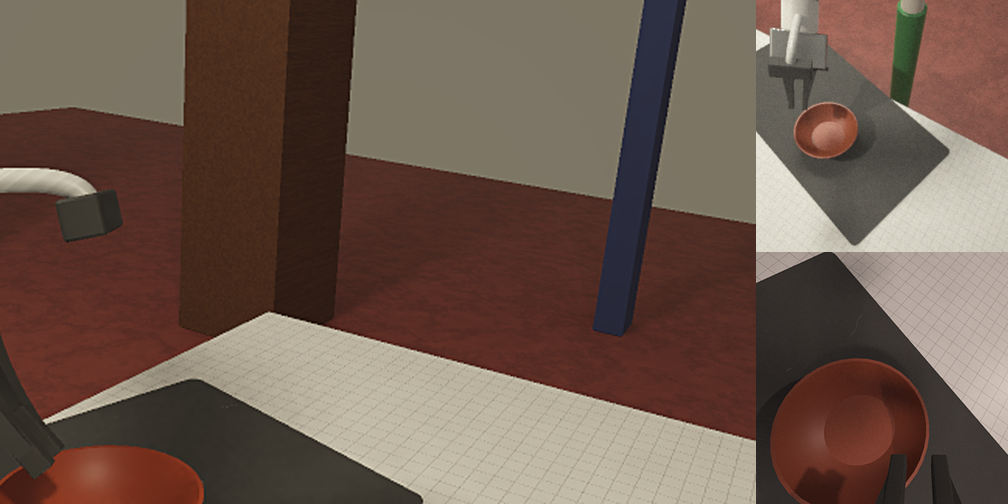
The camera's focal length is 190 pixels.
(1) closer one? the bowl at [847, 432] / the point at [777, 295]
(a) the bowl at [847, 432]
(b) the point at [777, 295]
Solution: (a) the bowl at [847, 432]
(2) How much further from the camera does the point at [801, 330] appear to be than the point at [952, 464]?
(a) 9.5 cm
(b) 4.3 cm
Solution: (b) 4.3 cm
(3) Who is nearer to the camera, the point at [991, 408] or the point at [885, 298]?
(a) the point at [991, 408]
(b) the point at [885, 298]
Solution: (a) the point at [991, 408]
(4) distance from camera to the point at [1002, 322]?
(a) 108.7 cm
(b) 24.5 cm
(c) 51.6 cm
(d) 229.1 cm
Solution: (b) 24.5 cm
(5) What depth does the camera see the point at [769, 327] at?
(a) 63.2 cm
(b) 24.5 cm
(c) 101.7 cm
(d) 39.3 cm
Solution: (b) 24.5 cm
